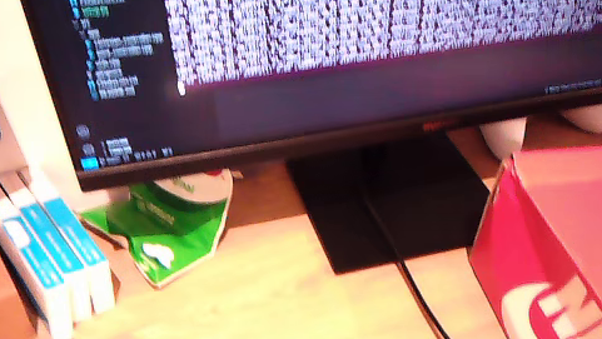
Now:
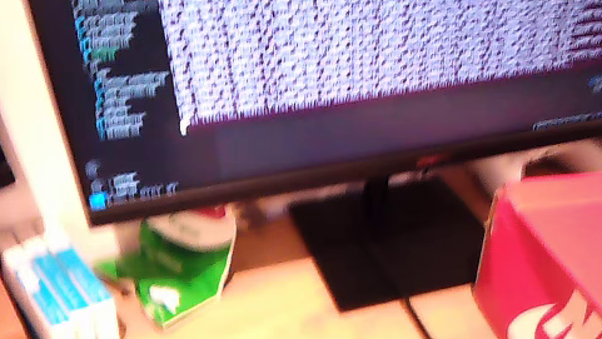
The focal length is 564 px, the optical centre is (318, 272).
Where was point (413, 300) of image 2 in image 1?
[409, 263]
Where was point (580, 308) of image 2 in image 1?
[578, 293]
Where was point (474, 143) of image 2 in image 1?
[483, 107]
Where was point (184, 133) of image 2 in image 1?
[183, 93]
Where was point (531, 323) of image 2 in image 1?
[526, 298]
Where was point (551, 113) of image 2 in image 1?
[564, 76]
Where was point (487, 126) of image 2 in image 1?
[497, 90]
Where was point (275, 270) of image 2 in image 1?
[271, 226]
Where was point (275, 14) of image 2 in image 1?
out of view
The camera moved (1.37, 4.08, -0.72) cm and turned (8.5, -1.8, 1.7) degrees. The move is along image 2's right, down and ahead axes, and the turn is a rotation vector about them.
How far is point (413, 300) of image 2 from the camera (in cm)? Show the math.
Same point in image 1: (409, 263)
Lens distortion: small
Corrected for the turn = (409, 263) rotated by (-8.5, 1.8, -1.7) degrees = (429, 344)
Disparity in y = 344 - 300 = 44 px
Pixels from centre = 344 - 272 = 72 px
Depth = (focal length × move down - pixels from centre × move ahead) / disparity = (564 × 4.08 - 72 × (-0.72)) / 44 = (2301.12 - (-51.84)) / 44 = 2352.96 / 44 = 53.5 cm
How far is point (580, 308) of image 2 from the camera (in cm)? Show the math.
Same point in image 1: (578, 293)
Lens distortion: small
Corrected for the turn = (578, 293) rotated by (-8.5, 1.8, -1.7) degrees = (606, 371)
Disparity in y = 371 - 308 = 63 px
Pixels from centre = 371 - 272 = 99 px
Depth = (focal length × move down - pixels from centre × move ahead) / disparity = (564 × 4.08 - 99 × (-0.72)) / 63 = (2301.12 - (-71.28)) / 63 = 2372.4 / 63 = 37.7 cm
